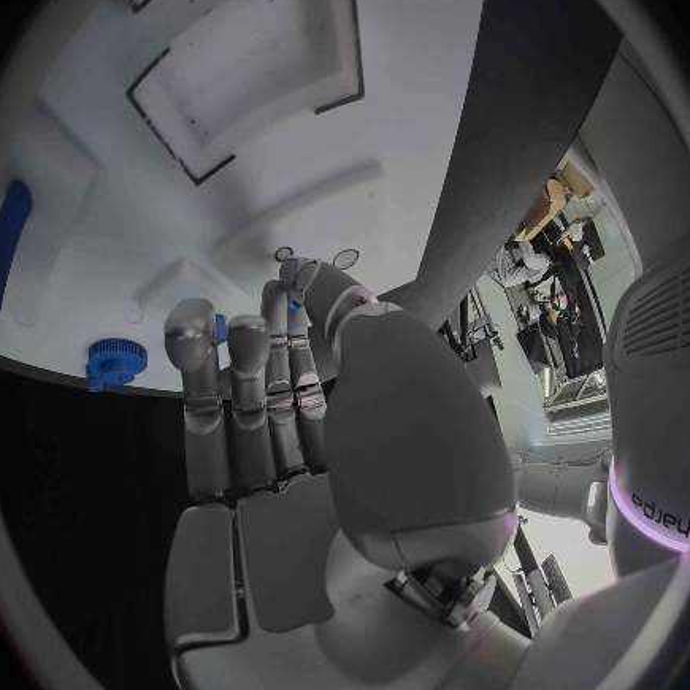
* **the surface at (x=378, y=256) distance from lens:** 17.8 cm
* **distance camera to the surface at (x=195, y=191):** 7.7 cm
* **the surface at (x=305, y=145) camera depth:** 8.2 cm
